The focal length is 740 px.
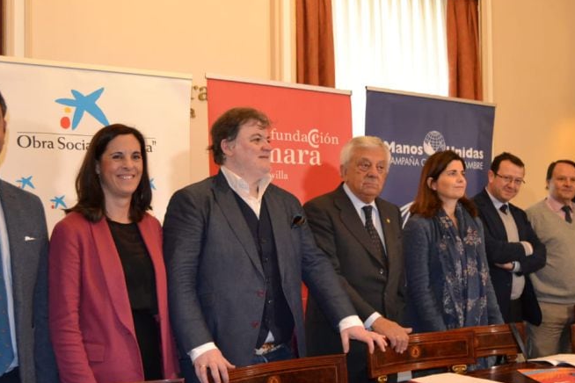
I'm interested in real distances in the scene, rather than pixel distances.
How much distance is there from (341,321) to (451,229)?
1053 millimetres

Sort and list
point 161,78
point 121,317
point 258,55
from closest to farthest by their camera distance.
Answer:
point 121,317
point 161,78
point 258,55

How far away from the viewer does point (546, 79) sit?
21.7ft

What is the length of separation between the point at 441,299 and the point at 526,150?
11.2ft

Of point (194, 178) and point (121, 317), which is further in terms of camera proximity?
point (194, 178)

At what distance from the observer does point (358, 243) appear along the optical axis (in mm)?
3284

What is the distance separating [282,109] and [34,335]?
2466 mm

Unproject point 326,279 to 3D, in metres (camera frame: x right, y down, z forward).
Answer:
(0.15, 0.33, 2.79)

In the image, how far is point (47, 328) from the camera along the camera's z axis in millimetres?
2434

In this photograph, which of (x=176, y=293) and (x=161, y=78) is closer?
(x=176, y=293)

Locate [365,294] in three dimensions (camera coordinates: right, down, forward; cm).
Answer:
(34, 46, 325)

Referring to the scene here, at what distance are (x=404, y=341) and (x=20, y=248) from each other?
1.30 meters

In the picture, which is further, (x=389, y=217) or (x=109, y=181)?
(x=389, y=217)

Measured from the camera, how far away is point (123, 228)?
2.62 metres

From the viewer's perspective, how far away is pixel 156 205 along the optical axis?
4.04 m

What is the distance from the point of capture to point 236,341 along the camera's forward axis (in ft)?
8.45

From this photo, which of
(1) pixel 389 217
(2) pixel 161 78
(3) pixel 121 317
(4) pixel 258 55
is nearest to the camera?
(3) pixel 121 317

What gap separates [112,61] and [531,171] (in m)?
3.79

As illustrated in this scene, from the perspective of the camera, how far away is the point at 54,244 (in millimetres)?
2495

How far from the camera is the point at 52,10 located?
4.29 meters

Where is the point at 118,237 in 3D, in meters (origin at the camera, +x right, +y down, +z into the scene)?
(-0.58, 0.16, 2.58)

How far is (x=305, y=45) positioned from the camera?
5218 mm

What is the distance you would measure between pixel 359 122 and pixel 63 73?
2328 mm
